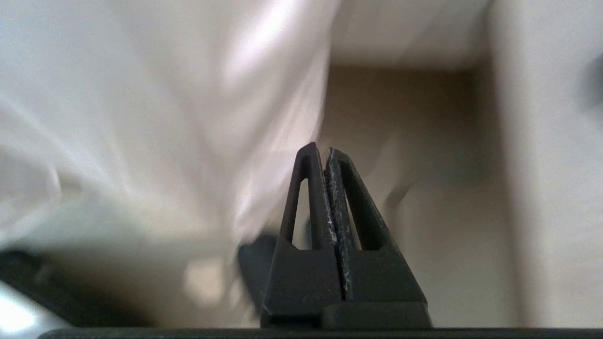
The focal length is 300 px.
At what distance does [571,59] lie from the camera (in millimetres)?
215

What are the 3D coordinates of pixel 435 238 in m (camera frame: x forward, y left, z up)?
(0.507, -0.220, -0.111)

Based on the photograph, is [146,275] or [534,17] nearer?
[534,17]

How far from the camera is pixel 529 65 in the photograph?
213 millimetres

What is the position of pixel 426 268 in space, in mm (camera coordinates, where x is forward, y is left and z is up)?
(510, -205, -161)

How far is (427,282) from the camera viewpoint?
1.670ft

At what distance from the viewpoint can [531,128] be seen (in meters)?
0.209

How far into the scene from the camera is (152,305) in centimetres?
63.8

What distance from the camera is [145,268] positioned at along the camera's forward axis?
64.3 cm

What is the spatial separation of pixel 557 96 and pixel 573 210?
78 mm

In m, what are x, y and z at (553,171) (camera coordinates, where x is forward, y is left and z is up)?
(0.207, -0.170, 0.000)

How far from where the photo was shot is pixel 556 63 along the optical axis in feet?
0.702

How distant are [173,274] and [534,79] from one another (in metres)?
0.684

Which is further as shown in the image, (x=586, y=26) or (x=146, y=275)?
(x=146, y=275)

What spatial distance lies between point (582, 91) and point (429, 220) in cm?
34.9

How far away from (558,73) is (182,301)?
702mm

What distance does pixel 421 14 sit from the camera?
0.259m

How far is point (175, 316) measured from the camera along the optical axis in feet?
2.106

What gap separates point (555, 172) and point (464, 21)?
0.146 metres

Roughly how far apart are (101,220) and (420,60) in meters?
0.674
